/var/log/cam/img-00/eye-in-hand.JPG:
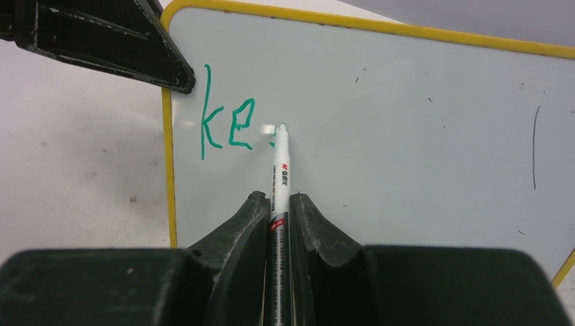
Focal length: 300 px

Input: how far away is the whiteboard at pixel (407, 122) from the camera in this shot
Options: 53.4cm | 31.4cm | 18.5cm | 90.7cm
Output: 18.5cm
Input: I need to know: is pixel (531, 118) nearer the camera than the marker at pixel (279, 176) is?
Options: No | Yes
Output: No
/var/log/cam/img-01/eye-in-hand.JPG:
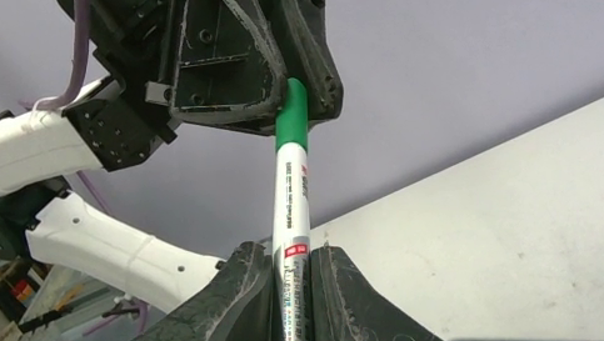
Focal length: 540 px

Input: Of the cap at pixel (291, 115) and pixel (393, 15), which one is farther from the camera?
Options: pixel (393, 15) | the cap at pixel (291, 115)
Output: pixel (393, 15)
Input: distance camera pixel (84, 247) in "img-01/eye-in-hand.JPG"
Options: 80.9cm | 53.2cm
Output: 53.2cm
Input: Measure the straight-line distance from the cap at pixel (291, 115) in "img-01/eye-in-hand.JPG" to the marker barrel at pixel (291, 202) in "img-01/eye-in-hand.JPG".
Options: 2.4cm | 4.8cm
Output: 4.8cm
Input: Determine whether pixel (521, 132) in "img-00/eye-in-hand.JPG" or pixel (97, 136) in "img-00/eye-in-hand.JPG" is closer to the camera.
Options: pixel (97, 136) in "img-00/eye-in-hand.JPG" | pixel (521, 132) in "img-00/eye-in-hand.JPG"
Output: pixel (521, 132) in "img-00/eye-in-hand.JPG"
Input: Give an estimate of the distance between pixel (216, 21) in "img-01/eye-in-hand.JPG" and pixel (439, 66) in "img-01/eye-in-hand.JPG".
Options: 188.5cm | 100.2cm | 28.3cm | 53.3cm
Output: 53.3cm
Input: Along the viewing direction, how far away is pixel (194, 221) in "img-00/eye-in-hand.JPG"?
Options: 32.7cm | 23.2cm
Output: 23.2cm
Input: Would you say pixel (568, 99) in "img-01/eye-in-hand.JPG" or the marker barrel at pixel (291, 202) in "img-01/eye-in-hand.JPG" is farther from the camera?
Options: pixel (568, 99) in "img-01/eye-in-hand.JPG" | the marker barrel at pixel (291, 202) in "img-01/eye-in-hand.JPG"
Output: pixel (568, 99) in "img-01/eye-in-hand.JPG"
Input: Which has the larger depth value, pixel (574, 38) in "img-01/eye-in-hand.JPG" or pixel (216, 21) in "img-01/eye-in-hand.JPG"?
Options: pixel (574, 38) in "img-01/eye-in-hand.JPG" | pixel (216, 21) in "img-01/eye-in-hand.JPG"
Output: pixel (574, 38) in "img-01/eye-in-hand.JPG"
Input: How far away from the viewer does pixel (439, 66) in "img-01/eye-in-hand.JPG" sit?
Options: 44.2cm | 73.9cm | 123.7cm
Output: 73.9cm
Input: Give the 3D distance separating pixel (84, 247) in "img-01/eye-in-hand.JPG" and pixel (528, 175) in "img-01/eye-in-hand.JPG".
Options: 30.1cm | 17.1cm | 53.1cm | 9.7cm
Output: 53.1cm
